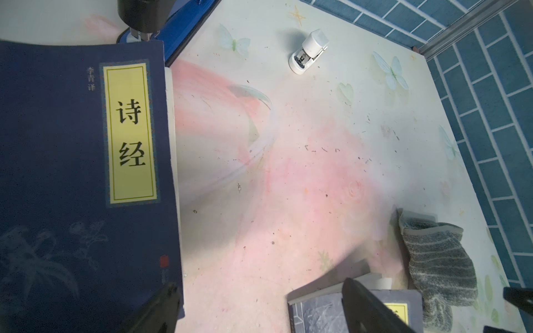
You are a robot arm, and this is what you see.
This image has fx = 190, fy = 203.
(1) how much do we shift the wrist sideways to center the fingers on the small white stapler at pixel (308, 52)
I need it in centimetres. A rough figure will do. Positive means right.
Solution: 6
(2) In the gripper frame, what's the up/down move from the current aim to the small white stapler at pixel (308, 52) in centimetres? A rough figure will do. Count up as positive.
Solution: 11
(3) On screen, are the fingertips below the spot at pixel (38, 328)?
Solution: no
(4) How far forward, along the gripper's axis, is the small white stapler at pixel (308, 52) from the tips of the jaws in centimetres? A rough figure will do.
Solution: 21
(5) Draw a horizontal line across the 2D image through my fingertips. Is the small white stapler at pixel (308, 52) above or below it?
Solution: above
